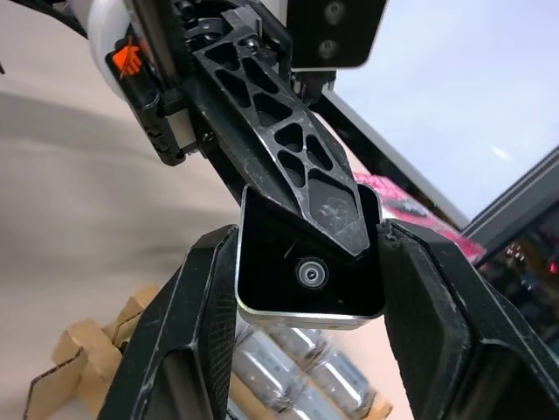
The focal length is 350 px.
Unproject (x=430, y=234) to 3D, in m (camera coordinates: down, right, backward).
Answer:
(0.007, 0.038, -0.084)

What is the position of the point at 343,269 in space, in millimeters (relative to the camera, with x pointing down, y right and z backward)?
(18, 20, -99)

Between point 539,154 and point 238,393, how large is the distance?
0.829 metres

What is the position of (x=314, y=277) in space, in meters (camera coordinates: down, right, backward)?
(0.020, 0.011, -0.099)

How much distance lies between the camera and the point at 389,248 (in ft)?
0.287

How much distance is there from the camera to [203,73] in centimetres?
10.7

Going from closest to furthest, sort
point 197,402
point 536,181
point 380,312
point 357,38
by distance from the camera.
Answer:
point 197,402 < point 380,312 < point 357,38 < point 536,181

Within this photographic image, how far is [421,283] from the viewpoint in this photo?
0.066m

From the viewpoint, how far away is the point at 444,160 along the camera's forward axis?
0.821 meters

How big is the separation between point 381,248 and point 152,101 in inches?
3.33

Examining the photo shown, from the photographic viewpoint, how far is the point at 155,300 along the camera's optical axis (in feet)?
0.223

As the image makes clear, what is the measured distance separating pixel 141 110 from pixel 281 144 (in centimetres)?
4.9

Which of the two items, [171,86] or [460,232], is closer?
[171,86]

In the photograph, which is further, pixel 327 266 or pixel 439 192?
pixel 439 192

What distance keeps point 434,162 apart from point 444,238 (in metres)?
0.834

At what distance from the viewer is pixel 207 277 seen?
0.231 feet

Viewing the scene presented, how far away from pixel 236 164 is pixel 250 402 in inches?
6.31

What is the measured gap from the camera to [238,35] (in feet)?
0.377

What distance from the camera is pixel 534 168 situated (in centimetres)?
74.1

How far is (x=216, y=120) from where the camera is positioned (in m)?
0.105

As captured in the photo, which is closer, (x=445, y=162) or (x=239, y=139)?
(x=239, y=139)

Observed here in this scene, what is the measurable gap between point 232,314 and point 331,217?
0.124ft

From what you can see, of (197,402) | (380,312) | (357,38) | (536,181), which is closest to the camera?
(197,402)
